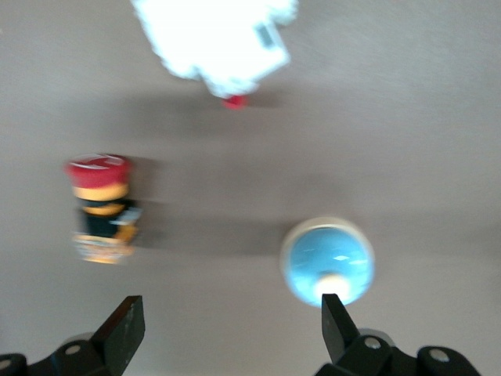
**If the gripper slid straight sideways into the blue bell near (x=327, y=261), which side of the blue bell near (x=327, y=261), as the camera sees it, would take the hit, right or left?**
left

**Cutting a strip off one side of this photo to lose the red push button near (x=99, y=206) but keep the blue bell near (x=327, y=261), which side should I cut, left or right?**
left

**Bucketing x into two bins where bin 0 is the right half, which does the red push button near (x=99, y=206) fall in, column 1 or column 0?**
column 1

